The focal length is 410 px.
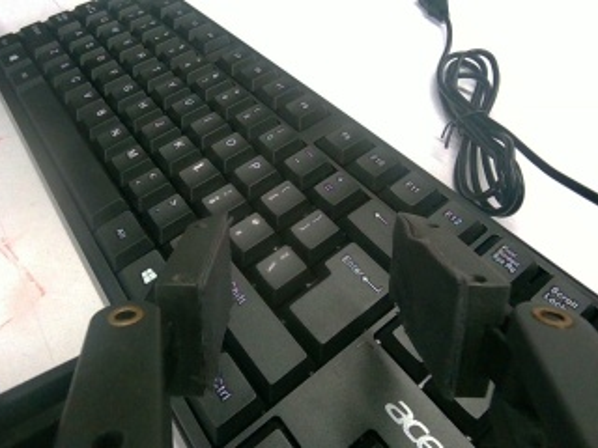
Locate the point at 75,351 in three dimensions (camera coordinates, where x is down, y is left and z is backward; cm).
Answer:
(4.7, 8.2, -14.3)

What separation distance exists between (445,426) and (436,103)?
169mm

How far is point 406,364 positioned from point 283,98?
13.1 centimetres

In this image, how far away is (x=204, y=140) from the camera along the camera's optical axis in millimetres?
179

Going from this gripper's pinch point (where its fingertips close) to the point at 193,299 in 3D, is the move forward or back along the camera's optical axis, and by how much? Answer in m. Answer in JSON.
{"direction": "back", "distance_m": 0.041}

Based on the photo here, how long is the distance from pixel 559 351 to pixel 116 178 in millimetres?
167

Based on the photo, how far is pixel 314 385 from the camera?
0.393ft

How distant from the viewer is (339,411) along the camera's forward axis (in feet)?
0.379

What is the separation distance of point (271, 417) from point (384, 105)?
17.1 cm

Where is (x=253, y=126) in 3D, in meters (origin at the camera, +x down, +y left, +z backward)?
(-0.044, 0.021, -0.181)

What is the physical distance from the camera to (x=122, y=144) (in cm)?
18.1

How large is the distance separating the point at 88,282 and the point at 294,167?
96mm

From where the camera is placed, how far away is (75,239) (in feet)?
0.568

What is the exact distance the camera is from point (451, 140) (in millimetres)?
207

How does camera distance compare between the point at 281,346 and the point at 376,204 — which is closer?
the point at 281,346

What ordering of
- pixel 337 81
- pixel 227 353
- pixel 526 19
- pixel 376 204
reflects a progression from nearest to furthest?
pixel 227 353, pixel 376 204, pixel 337 81, pixel 526 19

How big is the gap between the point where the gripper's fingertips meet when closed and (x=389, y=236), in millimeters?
44

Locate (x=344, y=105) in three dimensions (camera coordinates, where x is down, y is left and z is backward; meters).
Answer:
(-0.065, -0.025, -0.225)

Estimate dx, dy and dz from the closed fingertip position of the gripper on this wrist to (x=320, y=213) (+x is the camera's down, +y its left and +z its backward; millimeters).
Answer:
(-10, -5, -39)

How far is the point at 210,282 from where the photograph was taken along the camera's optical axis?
0.077 m

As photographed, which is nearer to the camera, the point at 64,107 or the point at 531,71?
the point at 64,107

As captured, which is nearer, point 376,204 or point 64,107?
point 376,204

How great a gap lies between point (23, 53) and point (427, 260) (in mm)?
266

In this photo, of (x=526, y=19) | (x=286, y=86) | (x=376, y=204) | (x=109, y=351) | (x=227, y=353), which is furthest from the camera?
(x=526, y=19)

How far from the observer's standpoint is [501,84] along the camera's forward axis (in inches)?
9.25

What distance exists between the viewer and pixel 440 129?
213 mm

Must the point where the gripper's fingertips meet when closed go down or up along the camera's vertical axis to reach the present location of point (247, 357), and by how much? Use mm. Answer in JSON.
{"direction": "down", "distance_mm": 34}
